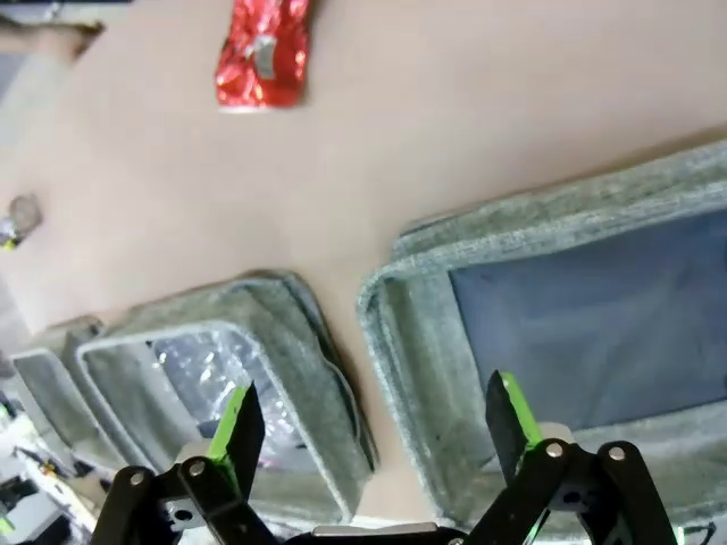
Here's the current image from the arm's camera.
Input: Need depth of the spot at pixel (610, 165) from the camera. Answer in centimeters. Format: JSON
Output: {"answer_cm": 21.1}
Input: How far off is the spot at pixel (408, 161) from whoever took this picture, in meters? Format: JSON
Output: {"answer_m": 0.260}
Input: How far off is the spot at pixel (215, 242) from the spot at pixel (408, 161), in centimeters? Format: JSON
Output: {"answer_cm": 18.6}
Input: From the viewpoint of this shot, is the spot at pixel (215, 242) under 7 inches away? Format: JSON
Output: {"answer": false}
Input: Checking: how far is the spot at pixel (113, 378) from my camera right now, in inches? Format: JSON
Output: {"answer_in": 16.5}
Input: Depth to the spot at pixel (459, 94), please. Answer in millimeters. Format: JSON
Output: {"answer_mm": 230}
